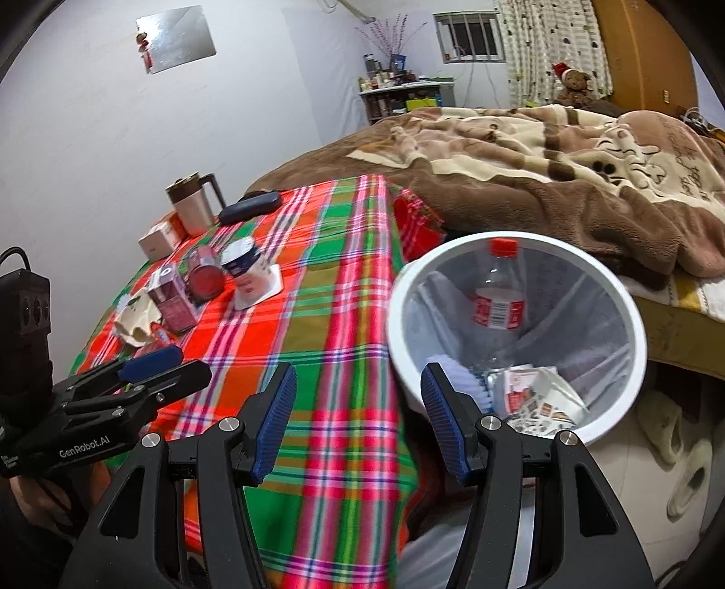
Q1. From the camera's point of view, is the spot at [438, 157] more than 300 millimetres away? Return a boolean.
A1. True

Q2. Where in the image can you see the white bin?
A2. [394, 308]

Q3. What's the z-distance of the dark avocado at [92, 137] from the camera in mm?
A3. I'd need a view that shows the dark avocado, and this one doesn't.

Q4. Locate any cup and estimate the distance from the camera (mm).
A4. [247, 272], 287 millimetres

